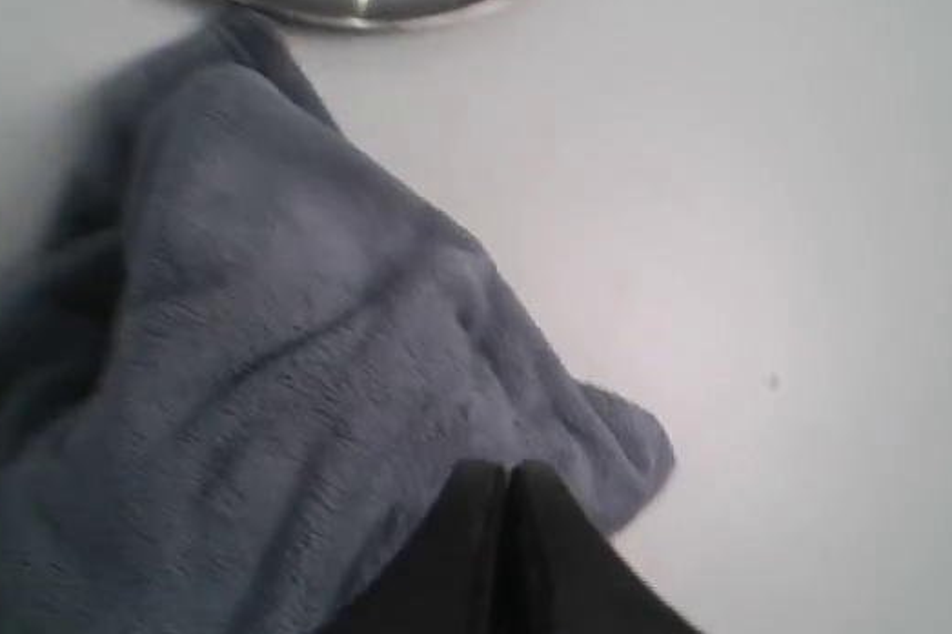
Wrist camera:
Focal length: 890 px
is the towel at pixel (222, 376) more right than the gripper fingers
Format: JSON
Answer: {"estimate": false}
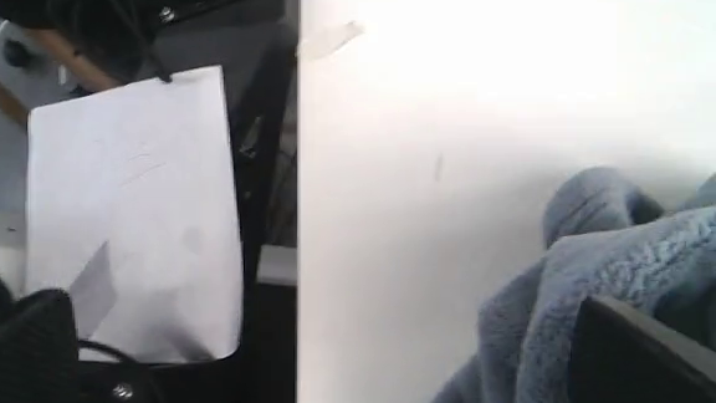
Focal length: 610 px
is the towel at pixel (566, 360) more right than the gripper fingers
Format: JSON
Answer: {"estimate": true}
